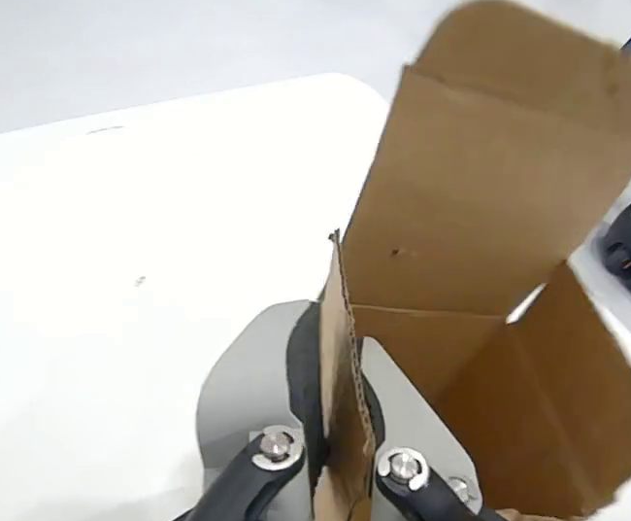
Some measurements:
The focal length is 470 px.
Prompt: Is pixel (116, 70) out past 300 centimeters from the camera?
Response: Nope

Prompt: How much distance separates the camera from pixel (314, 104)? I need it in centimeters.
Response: 54.4 centimeters

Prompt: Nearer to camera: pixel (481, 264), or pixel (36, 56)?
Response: Pixel (481, 264)

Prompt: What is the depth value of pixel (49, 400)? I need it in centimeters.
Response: 23.5 centimeters

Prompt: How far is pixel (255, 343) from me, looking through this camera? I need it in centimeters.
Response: 11.2 centimeters

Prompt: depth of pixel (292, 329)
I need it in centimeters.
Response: 11.7 centimeters

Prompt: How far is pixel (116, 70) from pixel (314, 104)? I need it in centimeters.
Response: 126.4 centimeters

